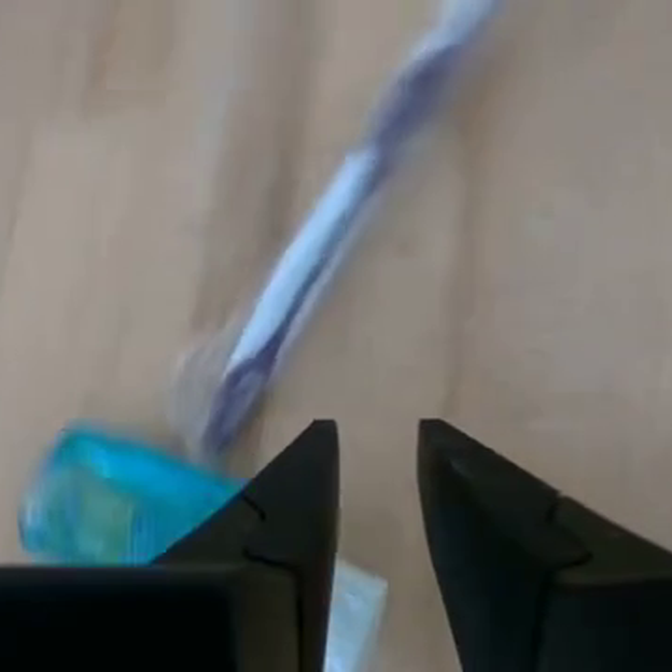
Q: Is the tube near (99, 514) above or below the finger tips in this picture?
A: Below
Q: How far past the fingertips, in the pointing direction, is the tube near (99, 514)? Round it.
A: 2 centimetres
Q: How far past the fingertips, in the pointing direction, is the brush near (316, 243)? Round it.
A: 5 centimetres
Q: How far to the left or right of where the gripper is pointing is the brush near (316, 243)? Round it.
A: 1 centimetre to the left
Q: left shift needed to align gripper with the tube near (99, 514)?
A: Yep
